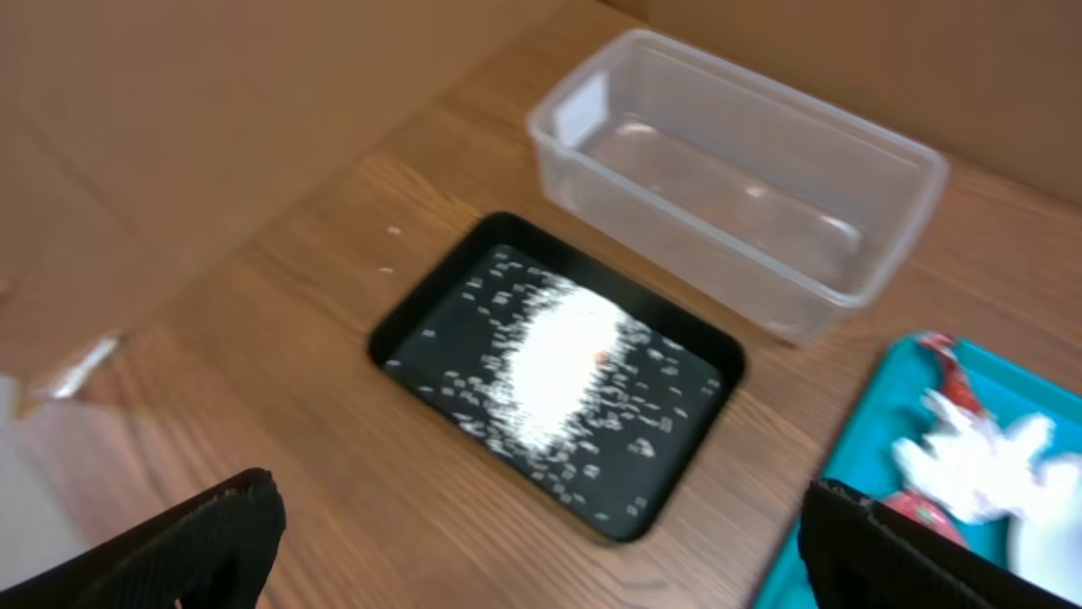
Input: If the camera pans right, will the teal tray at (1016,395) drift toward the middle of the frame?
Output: yes
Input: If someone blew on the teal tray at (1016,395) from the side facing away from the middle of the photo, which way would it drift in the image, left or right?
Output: left
